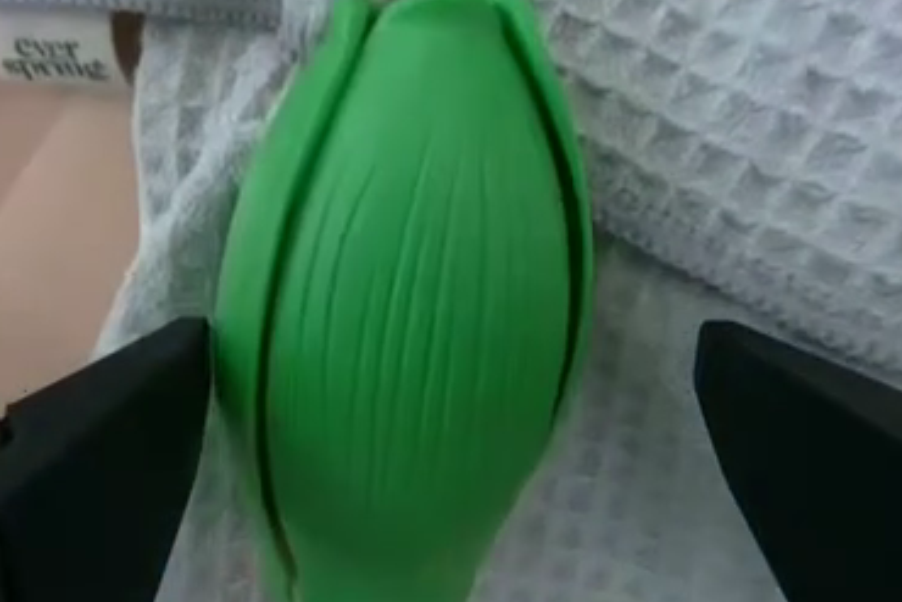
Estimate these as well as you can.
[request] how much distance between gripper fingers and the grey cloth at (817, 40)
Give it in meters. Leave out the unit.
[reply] 0.064
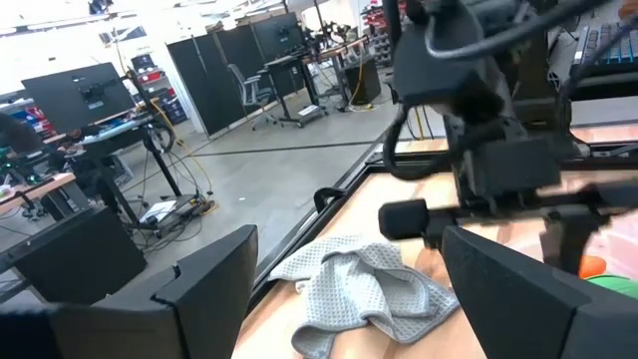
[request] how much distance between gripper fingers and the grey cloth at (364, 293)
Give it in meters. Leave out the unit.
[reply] 0.448
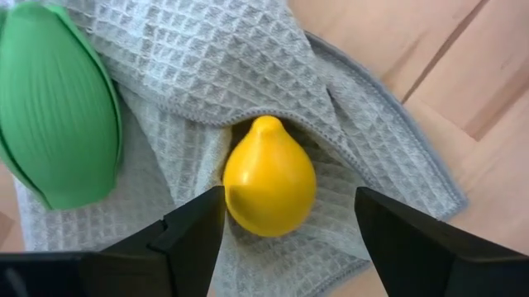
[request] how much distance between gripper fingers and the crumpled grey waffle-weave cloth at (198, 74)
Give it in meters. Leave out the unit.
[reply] 0.066
